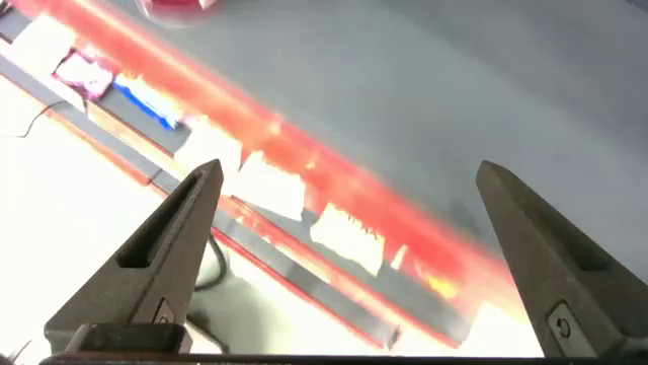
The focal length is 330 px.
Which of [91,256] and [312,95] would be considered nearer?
[312,95]

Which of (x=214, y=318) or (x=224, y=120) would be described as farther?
(x=214, y=318)

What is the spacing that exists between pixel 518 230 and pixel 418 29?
0.219 meters

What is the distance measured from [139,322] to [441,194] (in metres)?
0.185

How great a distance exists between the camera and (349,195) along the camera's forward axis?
8.81 inches

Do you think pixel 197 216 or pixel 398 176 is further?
pixel 398 176

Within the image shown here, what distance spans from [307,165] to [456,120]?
11.1 centimetres

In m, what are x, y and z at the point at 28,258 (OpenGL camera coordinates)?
(-0.914, -0.233, -1.015)

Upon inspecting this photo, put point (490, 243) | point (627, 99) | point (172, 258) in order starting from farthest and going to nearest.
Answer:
point (627, 99) → point (490, 243) → point (172, 258)

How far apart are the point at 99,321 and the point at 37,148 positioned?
1.409 meters

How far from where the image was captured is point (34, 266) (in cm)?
101.1

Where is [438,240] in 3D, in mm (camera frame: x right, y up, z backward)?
(74, -37, -213)

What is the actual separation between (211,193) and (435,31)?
0.780 feet

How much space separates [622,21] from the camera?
0.301 meters

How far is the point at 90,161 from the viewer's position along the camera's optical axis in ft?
3.641

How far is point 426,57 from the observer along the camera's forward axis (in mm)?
255

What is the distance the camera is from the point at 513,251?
9.7cm

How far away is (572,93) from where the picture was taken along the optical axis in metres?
0.263

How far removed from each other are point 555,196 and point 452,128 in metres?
0.084

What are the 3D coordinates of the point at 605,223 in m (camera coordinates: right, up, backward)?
(0.192, -0.028, -0.224)

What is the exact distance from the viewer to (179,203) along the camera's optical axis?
9.6cm

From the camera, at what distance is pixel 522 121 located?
245 mm

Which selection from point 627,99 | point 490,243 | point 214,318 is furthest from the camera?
point 214,318
